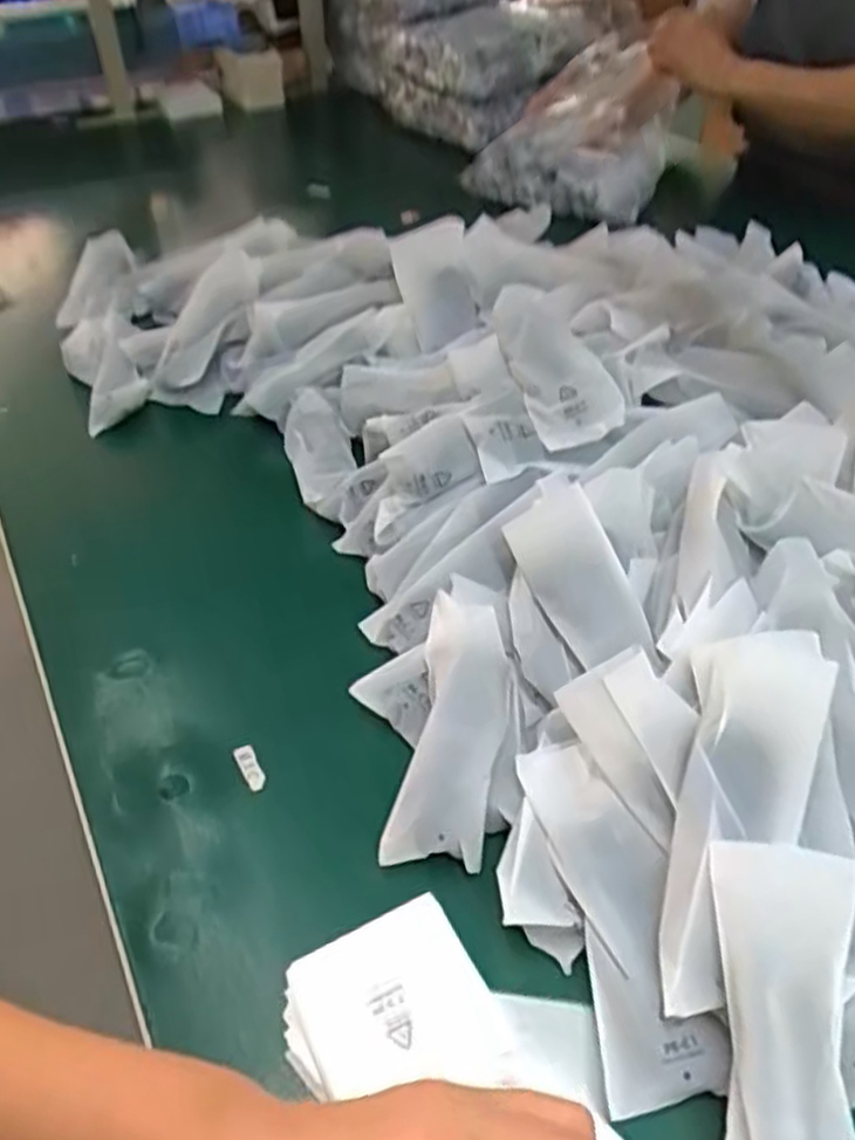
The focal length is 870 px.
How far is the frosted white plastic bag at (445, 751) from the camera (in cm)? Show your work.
Endpoints: (479, 603), (427, 856)
Physical span ~ 13.3 cm
Span in pixels = sqrt((479 - 427)**2 + (856 - 603)**2) = 258 px
Depth = focal length * physical span / span in pixels = 870 * 13.3 / 258 = 44.8 cm
